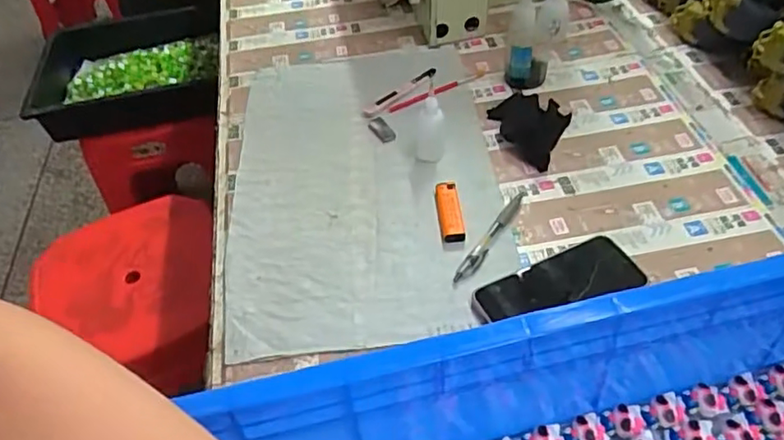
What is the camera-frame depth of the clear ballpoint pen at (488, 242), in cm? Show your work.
Opposite edges: (525, 191), (455, 284)
Real size across the view ≈ 12.4 cm
Apparent size = √((525 - 455)² + (284 - 191)²) = 116 px
Focal length ≈ 610 px
Depth = focal length · real size / apparent size = 610 · 12.4 / 116 = 65.2 cm
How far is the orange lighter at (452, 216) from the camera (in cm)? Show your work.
Opposite edges: (444, 182), (454, 242)
Real size across the view ≈ 6.8 cm
Apparent size = √((454 - 444)² + (242 - 182)²) = 61 px
Depth = focal length · real size / apparent size = 610 · 6.8 / 61 = 68.0 cm
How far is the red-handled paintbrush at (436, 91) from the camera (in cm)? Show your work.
Opposite edges: (387, 111), (485, 72)
Real size across the view ≈ 14.3 cm
Apparent size = √((485 - 387)² + (111 - 72)²) = 105 px
Depth = focal length · real size / apparent size = 610 · 14.3 / 105 = 83.1 cm
